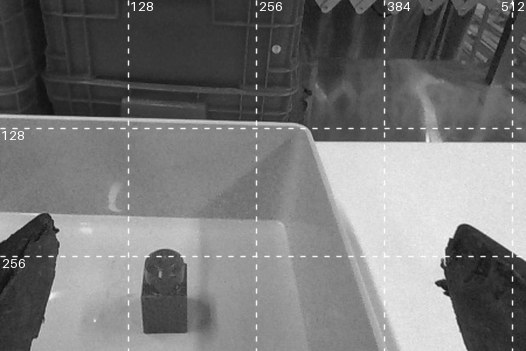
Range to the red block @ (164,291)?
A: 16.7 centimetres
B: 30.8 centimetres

B: 30.8 centimetres

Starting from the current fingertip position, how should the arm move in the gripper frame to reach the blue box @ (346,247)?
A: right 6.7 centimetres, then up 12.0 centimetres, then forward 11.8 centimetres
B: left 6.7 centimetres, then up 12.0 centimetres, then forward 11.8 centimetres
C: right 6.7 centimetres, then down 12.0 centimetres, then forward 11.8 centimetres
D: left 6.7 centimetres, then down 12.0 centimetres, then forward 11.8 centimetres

C: right 6.7 centimetres, then down 12.0 centimetres, then forward 11.8 centimetres

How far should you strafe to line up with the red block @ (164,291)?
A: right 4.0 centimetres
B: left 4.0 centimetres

B: left 4.0 centimetres

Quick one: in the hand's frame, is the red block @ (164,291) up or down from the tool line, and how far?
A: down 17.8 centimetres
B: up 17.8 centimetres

A: down 17.8 centimetres

